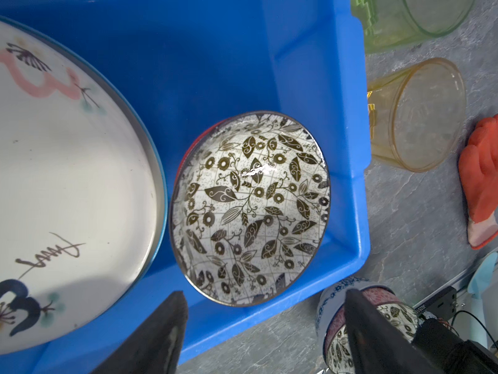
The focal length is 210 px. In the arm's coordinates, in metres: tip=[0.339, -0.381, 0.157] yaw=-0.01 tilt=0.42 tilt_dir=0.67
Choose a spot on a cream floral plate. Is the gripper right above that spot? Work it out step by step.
Cream floral plate: at (250, 204)
Going straight down, the gripper lands at: (226, 233)
Offset right in the picture ≈ 0.022 m
Offset up in the picture ≈ 0.017 m
Picture right, in the arm's axes = (cos(yaw), sin(yaw)) = (cos(-0.01), sin(-0.01)) = (1.000, -0.010)
Picture up, in the arm's axes = (-sin(yaw), cos(yaw)) = (0.010, 1.000)
Move = offset right × picture right + offset up × picture up = 0.022 × (1.000, -0.010) + 0.017 × (0.010, 1.000) = (0.022, 0.017) m
Target = tip + move = (0.339, -0.381) + (0.022, 0.017) = (0.361, -0.364) m
Distance to move = √(0.022² + 0.017²) = 0.028 m
Lined up (within 0.02 m)? 0.028 ≥ 0.02, so no
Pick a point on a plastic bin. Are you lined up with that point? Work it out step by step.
Plastic bin: at (200, 63)
Going straight down, the gripper lands at: (226, 233)
Offset right in the picture ≈ -0.008 m
Offset up in the picture ≈ 0.129 m
Picture right, in the arm's axes = (cos(yaw), sin(yaw)) = (cos(-0.01), sin(-0.01)) = (1.000, -0.010)
Picture up, in the arm's axes = (-sin(yaw), cos(yaw)) = (0.010, 1.000)
Move = offset right × picture right + offset up × picture up = -0.008 × (1.000, -0.010) + 0.129 × (0.010, 1.000) = (-0.007, 0.129) m
Target = tip + move = (0.339, -0.381) + (-0.007, 0.129) = (0.332, -0.252) m
Distance to move = √((-0.007)² + 0.129²) = 0.129 m
Lined up (within 0.02 m)? 0.129 ≥ 0.02, so no
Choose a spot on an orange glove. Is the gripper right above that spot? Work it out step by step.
Orange glove: at (486, 166)
Going straight down, the gripper lands at: (226, 233)
Offset right in the picture ≈ 0.416 m
Offset up in the picture ≈ 0.024 m
Picture right, in the arm's axes = (cos(yaw), sin(yaw)) = (cos(-0.01), sin(-0.01)) = (1.000, -0.010)
Picture up, in the arm's axes = (-sin(yaw), cos(yaw)) = (0.010, 1.000)
Move = offset right × picture right + offset up × picture up = 0.416 × (1.000, -0.010) + 0.024 × (0.010, 1.000) = (0.416, 0.020) m
Target = tip + move = (0.339, -0.381) + (0.416, 0.020) = (0.755, -0.361) m
Distance to move = √(0.416² + 0.020²) = 0.416 m
Lined up (within 0.02 m)? 0.416 ≥ 0.02, so no
